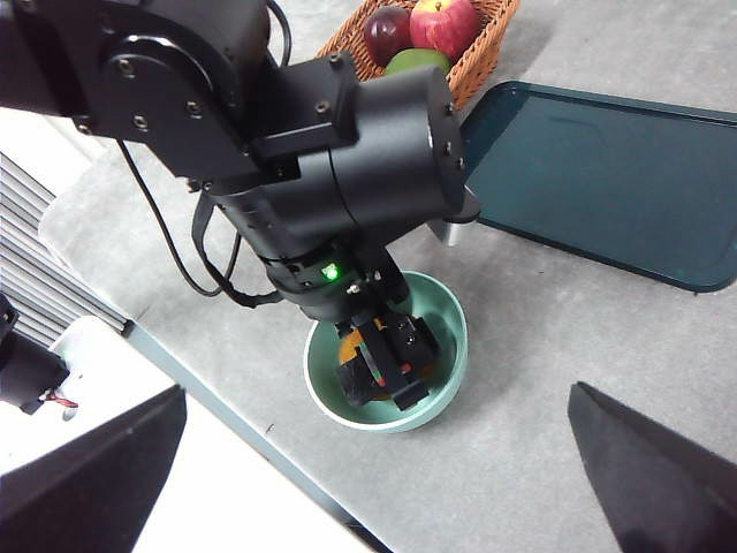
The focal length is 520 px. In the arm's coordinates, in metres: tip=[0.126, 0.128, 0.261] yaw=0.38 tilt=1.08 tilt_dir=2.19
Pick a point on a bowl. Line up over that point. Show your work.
Bowl: at (443, 312)
Going straight down, the gripper lands: below the picture
Gap right in the picture ≈ -0.034 m
Gap up in the picture ≈ 0.159 m
Picture right, in the arm's axes = (cos(yaw), sin(yaw)) = (cos(0.38), sin(0.38)) = (0.929, 0.371)
Picture up, in the arm's axes = (-sin(yaw), cos(yaw)) = (-0.371, 0.929)
Move = gap right * picture right + gap up * picture up = -0.034 * (0.929, 0.371) + 0.159 * (-0.371, 0.929) = (-0.091, 0.135) m
New position = tip + move = (0.126, 0.128) + (-0.091, 0.135) = (0.035, 0.263) m
Distance to move = sqrt((-0.091)^2 + 0.135^2) = 0.163 m
Lined up before moving (within 0.02 m)? 0.163 >= 0.02, so no
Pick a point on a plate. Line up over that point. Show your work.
Plate: at (599, 173)
Going straight down, the gripper lands: below the picture
Gap right in the picture ≈ 0.100 m
Gap up in the picture ≈ 0.284 m
Picture right, in the arm's axes = (cos(yaw), sin(yaw)) = (cos(0.38), sin(0.38)) = (0.929, 0.371)
Picture up, in the arm's axes = (-sin(yaw), cos(yaw)) = (-0.371, 0.929)
Move = gap right * picture right + gap up * picture up = 0.100 * (0.929, 0.371) + 0.284 * (-0.371, 0.929) = (-0.012, 0.301) m
New position = tip + move = (0.126, 0.128) + (-0.012, 0.301) = (0.114, 0.429) m
Distance to move = sqrt((-0.012)^2 + 0.301^2) = 0.301 m
Lined up before moving (within 0.02 m)? 0.301 >= 0.02, so no
